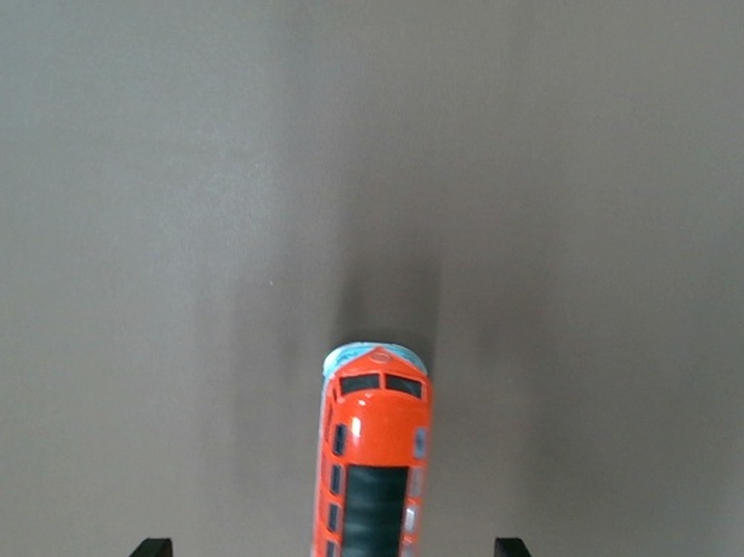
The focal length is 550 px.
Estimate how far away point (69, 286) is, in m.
0.253
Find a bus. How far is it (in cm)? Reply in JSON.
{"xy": [372, 484], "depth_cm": 23.2}
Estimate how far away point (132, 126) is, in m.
0.241
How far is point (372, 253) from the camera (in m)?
0.264
